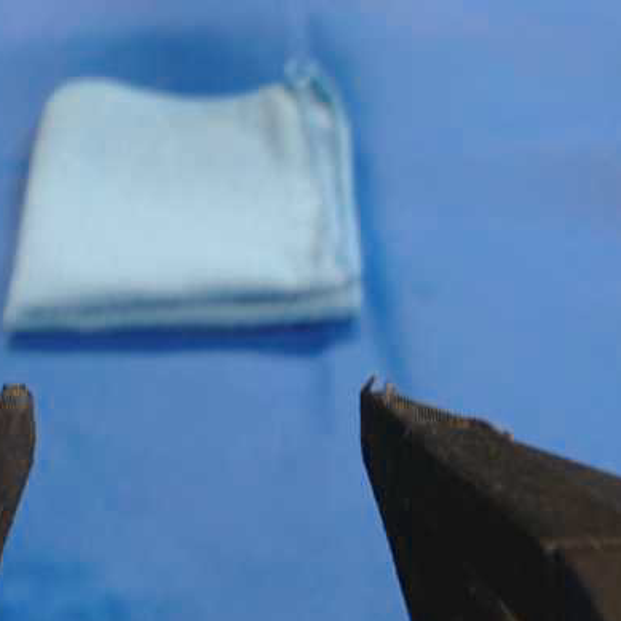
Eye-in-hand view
[INFO] the light blue towel at 184,206 camera depth: 44.3 centimeters
[INFO] breadth of the light blue towel at 184,206: 14.7 centimeters
